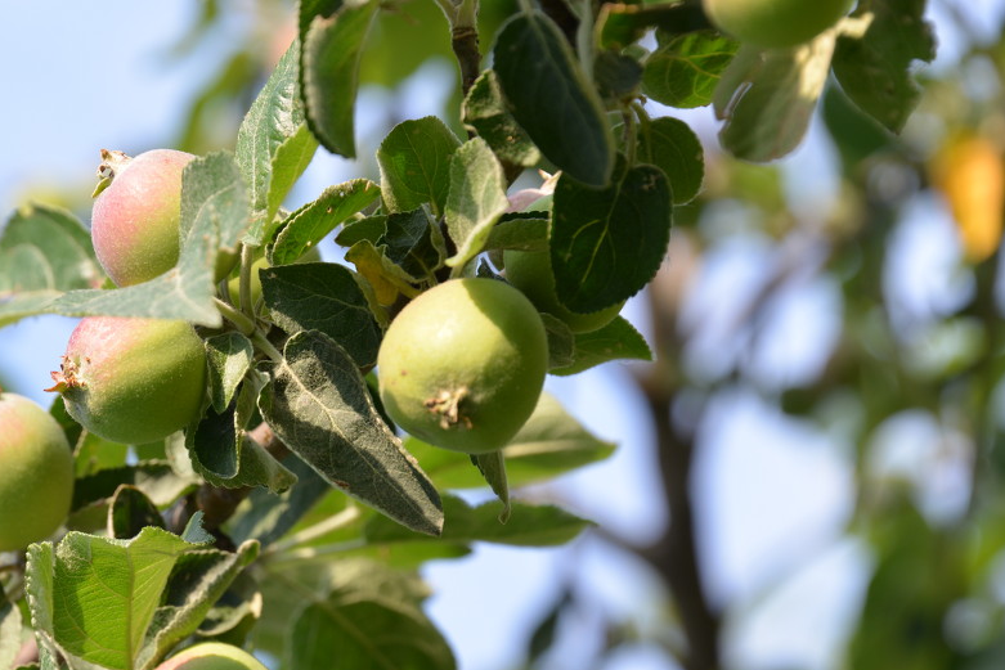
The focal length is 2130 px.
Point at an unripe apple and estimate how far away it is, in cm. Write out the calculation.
Pixel: (463, 364)
Edges: (417, 437), (512, 287)
Apparent span = √((512 − 417)² + (437 − 287)²) = 178 px
True span ≈ 3.6 cm
Depth = focal length × true span / apparent span = 2130 × 3.6 / 178 = 43.1 cm
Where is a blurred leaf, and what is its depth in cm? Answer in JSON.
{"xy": [344, 12], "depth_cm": 42.8}
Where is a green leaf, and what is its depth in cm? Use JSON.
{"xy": [144, 298], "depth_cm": 42.0}
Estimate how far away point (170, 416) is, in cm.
47.0
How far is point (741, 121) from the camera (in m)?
0.49
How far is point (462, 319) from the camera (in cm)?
42.6
